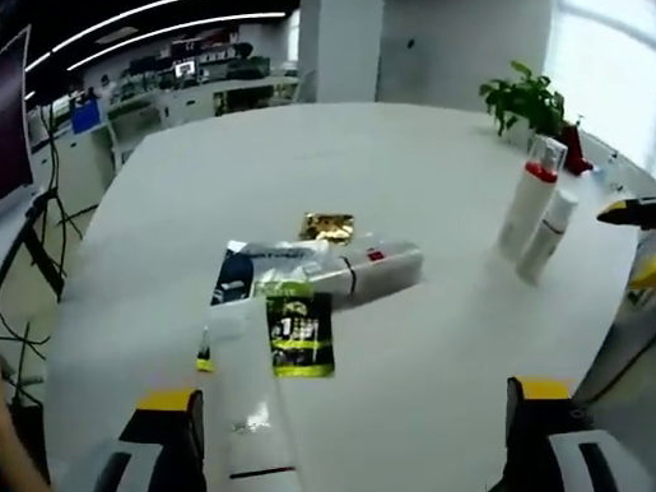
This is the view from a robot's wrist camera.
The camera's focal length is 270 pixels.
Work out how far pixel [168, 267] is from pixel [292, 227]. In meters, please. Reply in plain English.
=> The Euclidean distance from pixel [168, 267] to pixel [292, 227] measures 0.164 m.
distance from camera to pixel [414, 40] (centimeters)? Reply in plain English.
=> In this image, the depth of pixel [414, 40] is roughly 247.9 cm.
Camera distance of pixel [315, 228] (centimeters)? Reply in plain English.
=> Seen from the camera, pixel [315, 228] lies at a depth of 34.0 cm.
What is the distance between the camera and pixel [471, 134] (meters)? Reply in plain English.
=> From the viewpoint of this photo, pixel [471, 134] is 0.834 m away.
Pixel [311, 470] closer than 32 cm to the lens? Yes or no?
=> yes
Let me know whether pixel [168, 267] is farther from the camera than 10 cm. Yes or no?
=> yes
